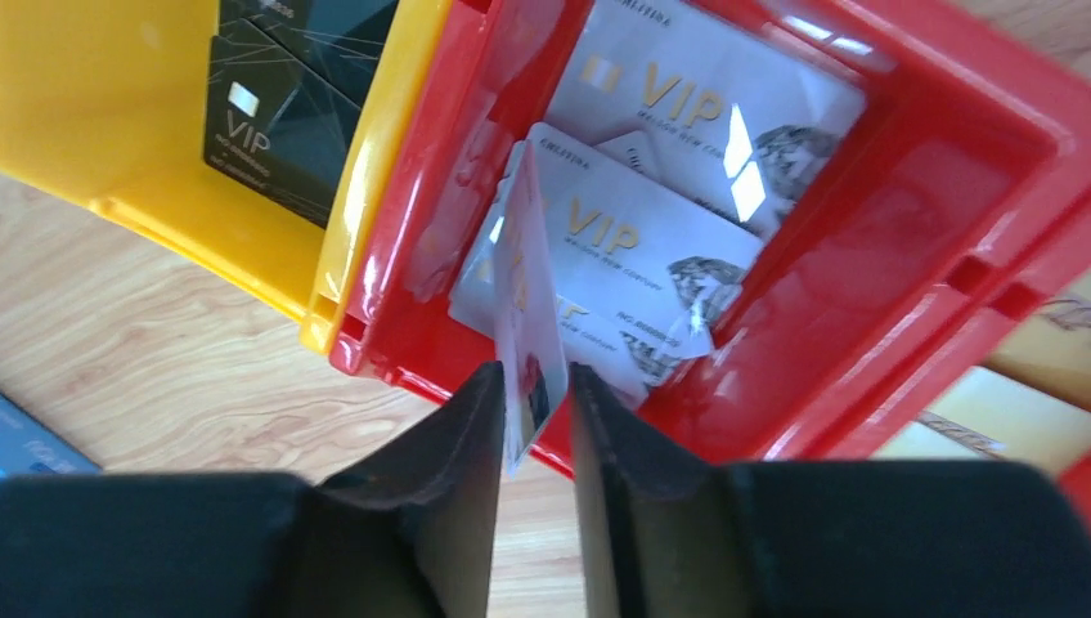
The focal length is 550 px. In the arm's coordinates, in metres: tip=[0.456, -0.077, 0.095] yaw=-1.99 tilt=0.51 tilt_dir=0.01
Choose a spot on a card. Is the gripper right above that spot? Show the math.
Card: at (744, 115)
Where the gripper would land: (518, 372)
Gap right in the picture ≈ 0.056 m
Gap up in the picture ≈ 0.061 m
Picture right, in the arm's axes = (cos(yaw), sin(yaw)) = (cos(-1.99), sin(-1.99)) = (-0.407, -0.913)
Picture up, in the arm's axes = (-sin(yaw), cos(yaw)) = (0.913, -0.407)
Move = gap right × picture right + gap up × picture up = 0.056 × (-0.407, -0.913) + 0.061 × (0.913, -0.407) = (0.033, -0.076) m
New position = tip + move = (0.456, -0.077) + (0.033, -0.076) = (0.489, -0.153) m
Distance to move = √(0.033² + (-0.076)²) = 0.083 m
Lined up (within 0.02 m)? 0.083 ≥ 0.02, so no
